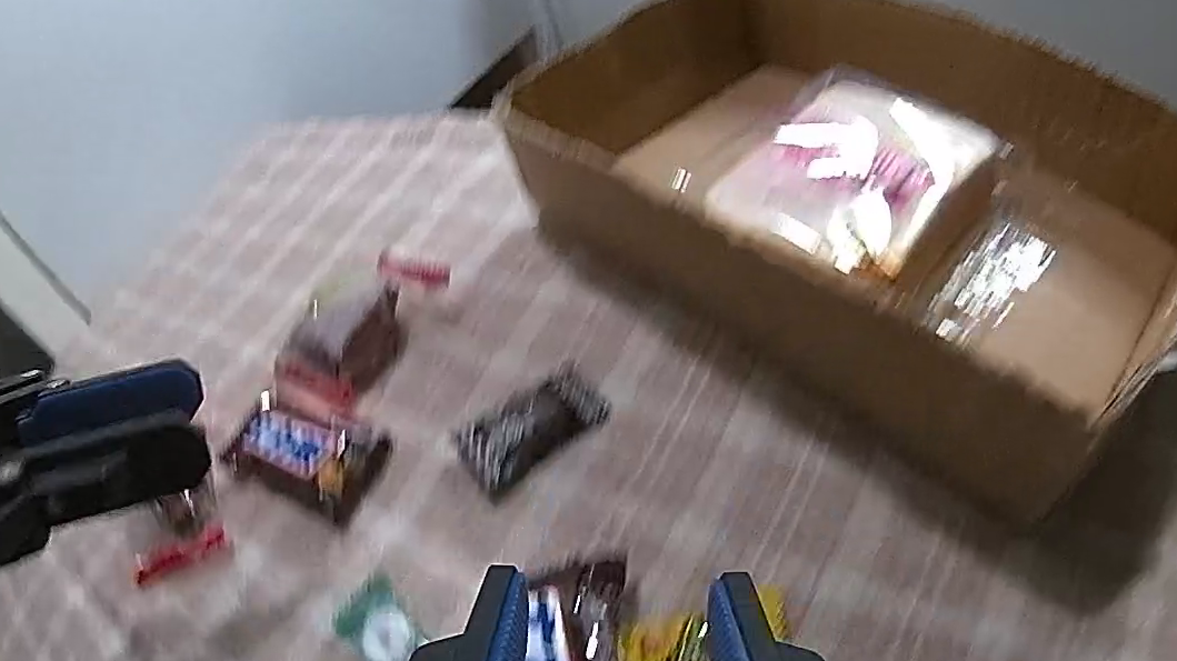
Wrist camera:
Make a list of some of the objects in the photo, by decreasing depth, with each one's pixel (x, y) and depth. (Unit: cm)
1. black candy packet: [501, 446], 23.1 cm
2. clear plastic package: [1008, 256], 22.5 cm
3. clear plastic package: [858, 169], 22.1 cm

